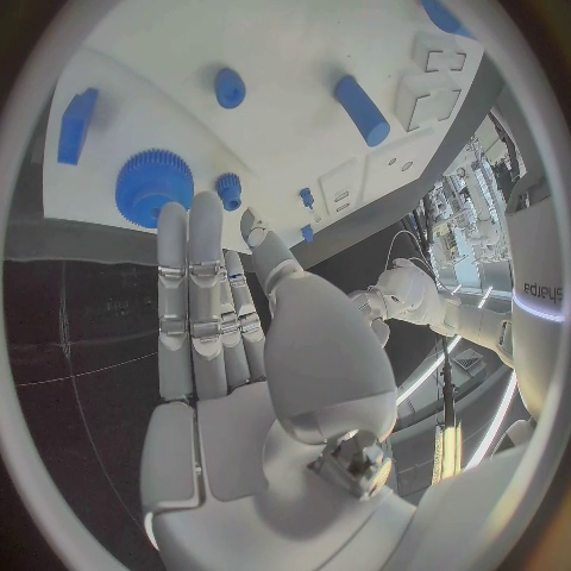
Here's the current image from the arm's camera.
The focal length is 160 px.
Query: Distance between the blue gear at (155, 187) and point (264, 161) please
Tell me briefly.
Result: Roughly 8.2 centimeters.
